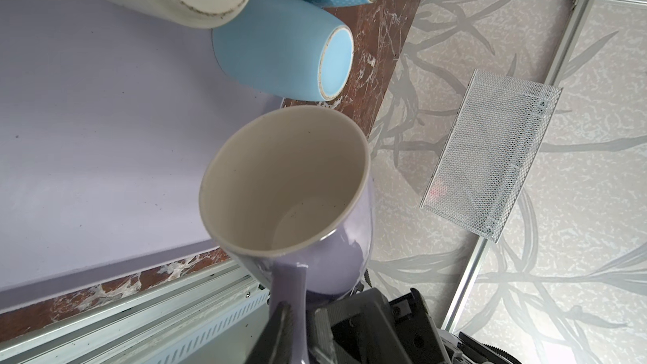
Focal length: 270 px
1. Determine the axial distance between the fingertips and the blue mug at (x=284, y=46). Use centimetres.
approximately 16.3 cm
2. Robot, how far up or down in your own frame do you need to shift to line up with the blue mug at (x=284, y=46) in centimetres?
up: 7.0 cm
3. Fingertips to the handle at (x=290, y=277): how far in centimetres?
approximately 2.4 cm
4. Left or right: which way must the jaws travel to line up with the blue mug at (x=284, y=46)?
left
